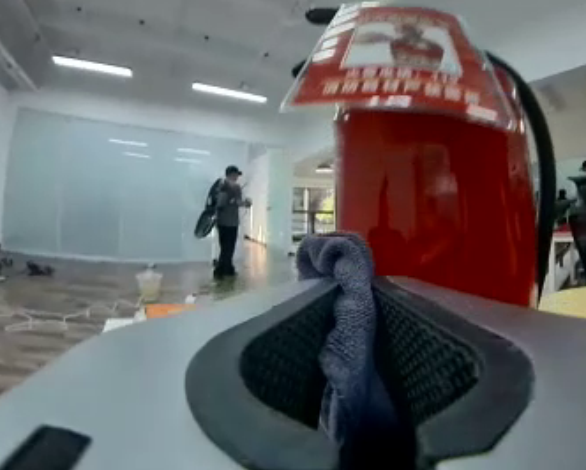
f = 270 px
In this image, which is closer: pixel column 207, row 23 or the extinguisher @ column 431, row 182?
the extinguisher @ column 431, row 182

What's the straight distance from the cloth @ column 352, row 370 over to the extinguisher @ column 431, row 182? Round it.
around 0.1 metres

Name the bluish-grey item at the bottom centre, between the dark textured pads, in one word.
Cloth

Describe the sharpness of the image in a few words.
Somewhat soft and low-resolution

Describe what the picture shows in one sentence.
A gripper holds a dark bluish-grey cloth in front of a large red cylinder with a label, while a person in dark clothes and a cap stands in the bright room behind.

